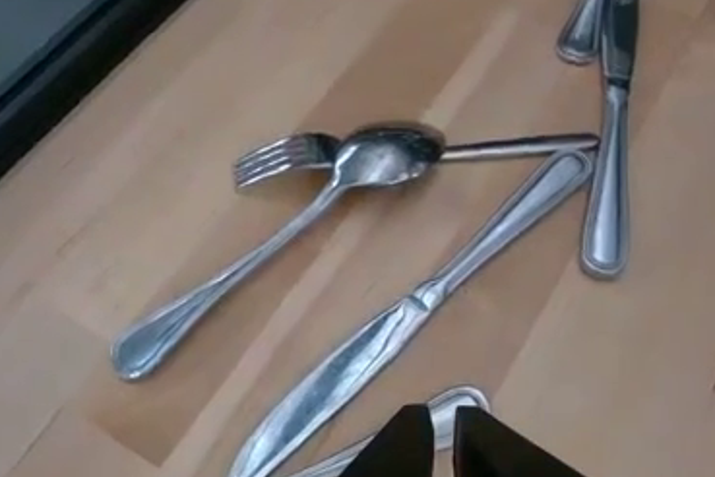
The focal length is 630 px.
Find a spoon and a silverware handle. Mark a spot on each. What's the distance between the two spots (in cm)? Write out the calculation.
Spoon: at (390, 152), depth ≈ 28.8 cm
Silverware handle: at (605, 223), depth ≈ 27.9 cm
Gap across the image ≈ 10.2 cm
Depth gap = 28.8 - 27.9 = 0.9 cm
Distance = √(gap across the image² + depth gap²) = √(10.2² + 0.9²) = 10.2 cm
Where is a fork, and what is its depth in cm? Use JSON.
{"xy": [305, 152], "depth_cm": 28.8}
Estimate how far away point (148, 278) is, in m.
0.269
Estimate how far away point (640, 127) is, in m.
0.305
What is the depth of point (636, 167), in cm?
29.5
